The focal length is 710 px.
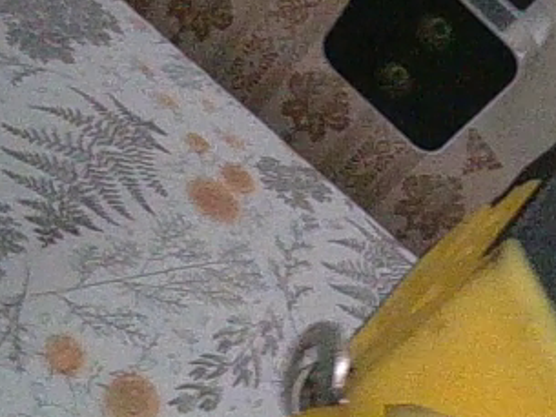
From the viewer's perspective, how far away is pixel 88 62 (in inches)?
20.56

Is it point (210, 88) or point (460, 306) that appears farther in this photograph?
point (210, 88)

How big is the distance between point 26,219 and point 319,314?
0.640 feet

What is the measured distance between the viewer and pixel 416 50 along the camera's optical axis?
16.4 centimetres

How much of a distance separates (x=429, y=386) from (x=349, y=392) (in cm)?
1.2

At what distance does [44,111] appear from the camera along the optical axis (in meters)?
0.459

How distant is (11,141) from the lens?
426mm

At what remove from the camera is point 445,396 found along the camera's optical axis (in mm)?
97

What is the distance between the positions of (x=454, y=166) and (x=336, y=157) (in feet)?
0.365

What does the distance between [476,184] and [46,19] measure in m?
0.376

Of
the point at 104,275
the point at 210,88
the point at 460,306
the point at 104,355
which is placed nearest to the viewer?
the point at 460,306

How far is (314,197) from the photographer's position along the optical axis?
0.580 meters

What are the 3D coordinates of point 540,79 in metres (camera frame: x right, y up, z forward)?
(0.064, 0.031, 0.166)

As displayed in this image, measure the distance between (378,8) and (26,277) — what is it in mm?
264

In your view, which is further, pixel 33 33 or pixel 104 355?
pixel 33 33

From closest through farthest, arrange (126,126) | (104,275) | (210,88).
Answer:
(104,275), (126,126), (210,88)

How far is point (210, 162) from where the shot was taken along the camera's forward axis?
20.74 inches

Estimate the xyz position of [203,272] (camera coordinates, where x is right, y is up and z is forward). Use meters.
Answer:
(-0.045, -0.039, 0.444)

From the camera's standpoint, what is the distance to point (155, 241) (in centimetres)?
43.8

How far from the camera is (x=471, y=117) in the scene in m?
0.166

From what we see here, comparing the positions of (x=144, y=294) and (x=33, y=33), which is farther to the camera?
(x=33, y=33)

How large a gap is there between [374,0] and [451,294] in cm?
8.7

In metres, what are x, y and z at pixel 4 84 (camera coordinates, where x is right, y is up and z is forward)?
(-0.168, 0.077, 0.455)
